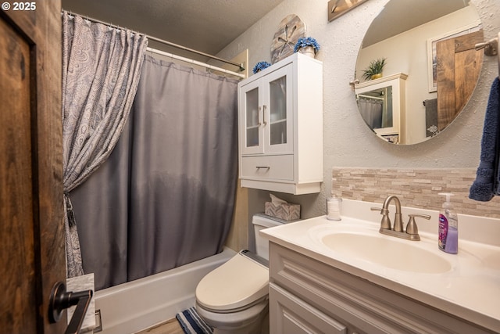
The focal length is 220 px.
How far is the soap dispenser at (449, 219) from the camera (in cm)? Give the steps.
Opposite edges: (448, 192), (448, 253)
Actual size ≈ 20.6 cm
Size in the image = 253 − 192 = 61 px
Distance from the camera = focal length × actual size / size in the image = 220 × 20.6 / 61 = 74.3 cm
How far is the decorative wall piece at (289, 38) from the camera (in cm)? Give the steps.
Opposite edges: (300, 18), (270, 61)
Actual size ≈ 36.2 cm
Size in the image = √((300 − 270)² + (61 − 18)²) = 52 px
Distance from the camera = focal length × actual size / size in the image = 220 × 36.2 / 52 = 153.2 cm
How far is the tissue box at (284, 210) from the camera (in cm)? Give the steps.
Opposite edges: (264, 210), (300, 213)
Actual size ≈ 23.6 cm
Size in the image = √((300 − 264)² + (213 − 210)²) = 36 px
Distance from the camera = focal length × actual size / size in the image = 220 × 23.6 / 36 = 144.2 cm
